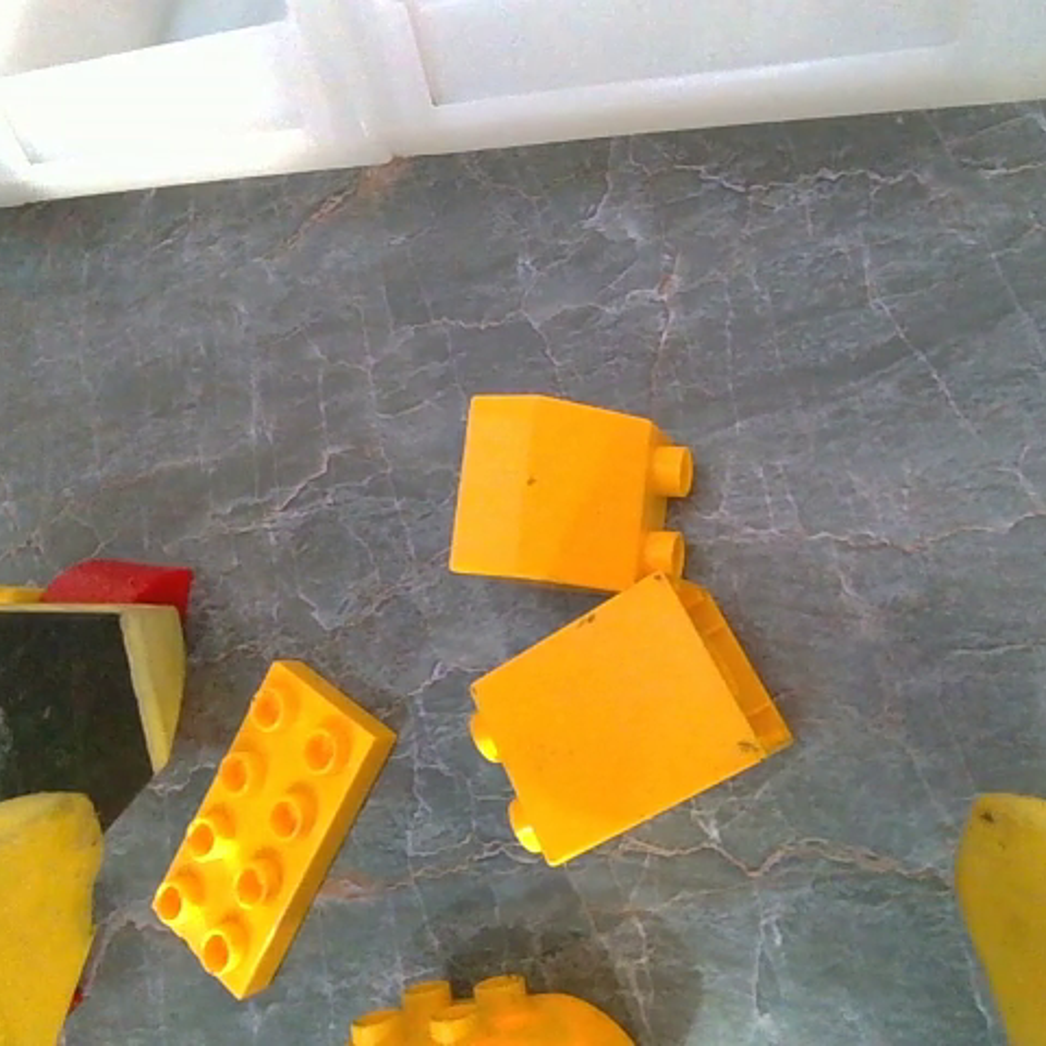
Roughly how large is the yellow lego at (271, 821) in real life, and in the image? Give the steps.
Physical size ~ 6.2 cm
Endpoints: (201, 960), (339, 691)
Apparent size = sqrt((339 - 201)**2 + (960 - 691)**2) = 302 px
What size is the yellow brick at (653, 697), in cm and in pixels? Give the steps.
Physical size ~ 4.4 cm
Endpoints: (510, 778), (739, 649)
Apparent size = sqrt((739 - 510)**2 + (778 - 649)**2) = 263 px
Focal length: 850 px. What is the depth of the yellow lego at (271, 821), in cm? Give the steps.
Depth = focal length * physical size / apparent size = 850 * 6.2 / 302 = 17.5 cm
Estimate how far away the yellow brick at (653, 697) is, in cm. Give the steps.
Depth = focal length * physical size / apparent size = 850 * 4.4 / 263 = 14.2 cm
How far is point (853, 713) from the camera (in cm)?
14.5
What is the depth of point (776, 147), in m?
0.169
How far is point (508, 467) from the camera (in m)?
0.146
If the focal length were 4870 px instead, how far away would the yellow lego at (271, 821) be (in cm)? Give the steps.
Depth = focal length * physical size / apparent size = 4870 * 6.2 / 302 = 100.0 cm
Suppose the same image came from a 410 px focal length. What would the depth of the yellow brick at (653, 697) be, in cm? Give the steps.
Depth = focal length * physical size / apparent size = 410 * 4.4 / 263 = 6.9 cm
